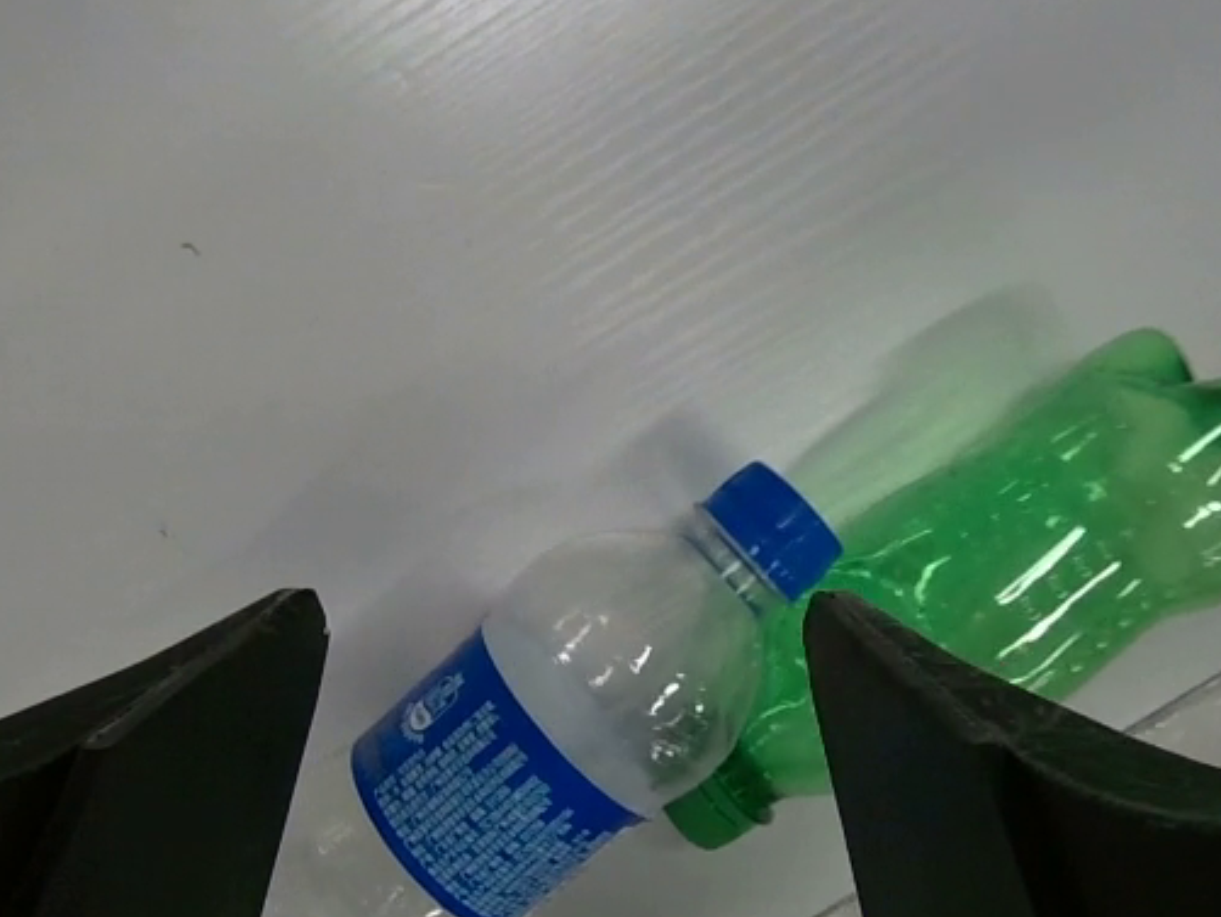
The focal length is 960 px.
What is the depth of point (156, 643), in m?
0.236
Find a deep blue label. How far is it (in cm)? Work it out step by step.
Pixel: (485, 813)
Edges: (401, 703), (558, 885)
Size in pixels = √((558 - 401)² + (885 - 703)²) = 240 px
Real size ≈ 5.1 cm
Depth = focal length × real size / size in pixels = 960 × 5.1 / 240 = 20.4 cm
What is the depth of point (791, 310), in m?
0.235
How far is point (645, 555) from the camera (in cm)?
22.7
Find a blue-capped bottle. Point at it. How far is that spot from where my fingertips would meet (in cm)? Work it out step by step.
Where the fingertips would meet: pixel (560, 609), depth ≈ 14.9 cm
Blue-capped bottle: pixel (599, 692), depth ≈ 20.0 cm
Forward = object depth - fingertip depth = 20.0 - 14.9 = 5.1 cm
Right of the fingertips ≈ 0.6 cm
Down from the fingertips ≈ 2.3 cm
Total distance = √(forward² + right² + down²) = √(5.1² + 0.6² + 2.3²) = 5.6 cm
